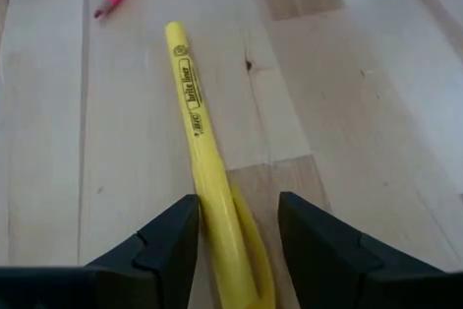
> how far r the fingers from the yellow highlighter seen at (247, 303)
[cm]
3.0
